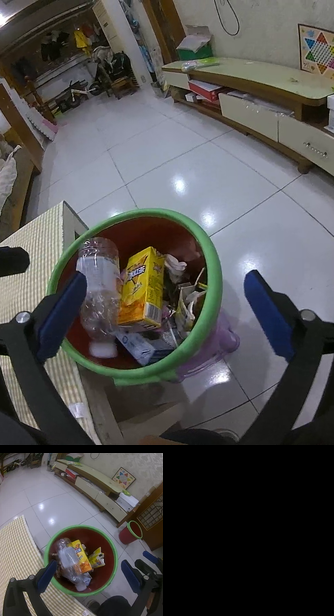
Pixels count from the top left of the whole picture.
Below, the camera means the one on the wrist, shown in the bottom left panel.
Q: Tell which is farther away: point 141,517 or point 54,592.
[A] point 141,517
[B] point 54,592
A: A
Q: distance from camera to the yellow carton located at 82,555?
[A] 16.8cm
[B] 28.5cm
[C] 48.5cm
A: B
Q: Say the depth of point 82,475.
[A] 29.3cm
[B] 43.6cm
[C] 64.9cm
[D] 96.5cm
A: D
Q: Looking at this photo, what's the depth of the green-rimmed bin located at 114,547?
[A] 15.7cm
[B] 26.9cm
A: B
